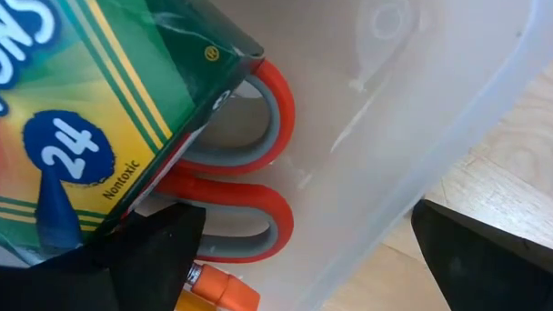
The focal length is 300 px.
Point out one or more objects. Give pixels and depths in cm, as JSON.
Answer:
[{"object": "red-handled scissors", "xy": [257, 194], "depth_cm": 10.0}, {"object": "orange pencil", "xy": [220, 290], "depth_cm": 10.8}, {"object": "case wall", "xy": [425, 149], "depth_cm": 9.8}, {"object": "green-and-yellow crayon box", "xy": [88, 131], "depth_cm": 6.3}]

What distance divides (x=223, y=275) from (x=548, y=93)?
12.4cm

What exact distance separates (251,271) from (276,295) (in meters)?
0.018

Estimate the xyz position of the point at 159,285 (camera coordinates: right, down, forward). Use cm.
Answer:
(-3.0, 3.4, 7.6)

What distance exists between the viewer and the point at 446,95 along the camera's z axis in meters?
0.091

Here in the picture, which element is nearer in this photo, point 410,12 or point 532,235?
point 410,12

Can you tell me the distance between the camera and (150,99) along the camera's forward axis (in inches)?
2.39

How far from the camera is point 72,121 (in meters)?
0.062

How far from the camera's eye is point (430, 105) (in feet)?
0.303

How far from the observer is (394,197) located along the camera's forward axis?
0.106m

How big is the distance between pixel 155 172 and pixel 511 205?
12.0 centimetres

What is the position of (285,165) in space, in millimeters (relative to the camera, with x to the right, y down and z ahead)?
(3, 4, 103)

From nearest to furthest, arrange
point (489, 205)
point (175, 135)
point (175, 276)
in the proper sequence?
point (175, 135) < point (175, 276) < point (489, 205)

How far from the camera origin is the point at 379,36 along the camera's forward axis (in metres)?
0.084

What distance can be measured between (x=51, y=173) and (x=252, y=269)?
3.25 inches

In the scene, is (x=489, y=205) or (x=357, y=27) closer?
(x=357, y=27)

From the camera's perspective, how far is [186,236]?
0.295 ft

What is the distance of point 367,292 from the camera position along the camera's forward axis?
12.5 centimetres
